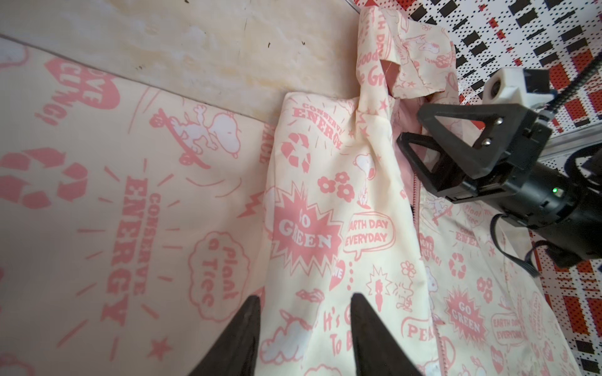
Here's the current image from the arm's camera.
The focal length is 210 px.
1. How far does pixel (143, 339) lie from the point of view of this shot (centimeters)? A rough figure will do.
10 cm
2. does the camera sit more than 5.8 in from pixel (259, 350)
no
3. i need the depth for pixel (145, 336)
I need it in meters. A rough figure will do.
0.10 m
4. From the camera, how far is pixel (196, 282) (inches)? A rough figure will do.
5 in
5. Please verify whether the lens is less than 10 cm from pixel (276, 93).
no
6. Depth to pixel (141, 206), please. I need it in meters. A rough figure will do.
0.12 m
